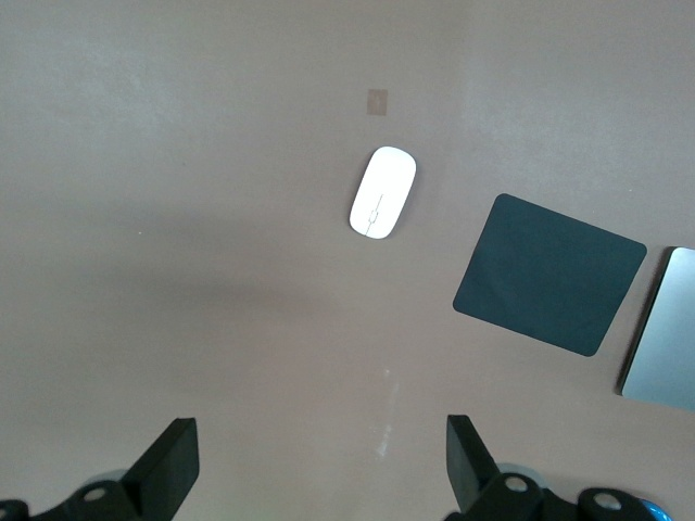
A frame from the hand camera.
1. Is the white oval mouse less than 200 millimetres from the gripper's fingertips? (Y/N)
N.
